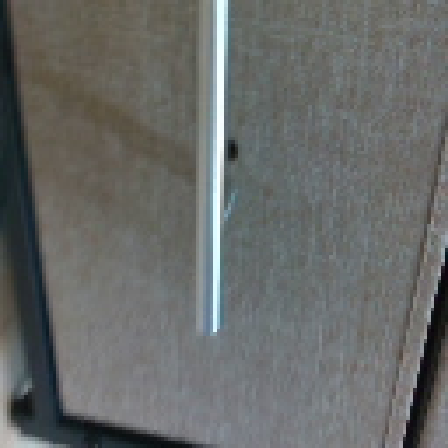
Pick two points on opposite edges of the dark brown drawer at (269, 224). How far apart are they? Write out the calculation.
Real size ≈ 17.6 cm
Edge pixels: (40, 224), (425, 224)
Size in the image = 425 − 40 = 385 px
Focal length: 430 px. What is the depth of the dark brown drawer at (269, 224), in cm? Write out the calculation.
Distance = focal length × real size / size in the image = 430 × 17.6 / 385 = 19.7 cm
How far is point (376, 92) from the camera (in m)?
0.163
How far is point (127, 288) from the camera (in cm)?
21.6
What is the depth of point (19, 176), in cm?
21.0
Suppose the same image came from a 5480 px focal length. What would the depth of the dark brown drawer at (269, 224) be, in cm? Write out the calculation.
Distance = focal length × real size / size in the image = 5480 × 17.6 / 385 = 250.5 cm
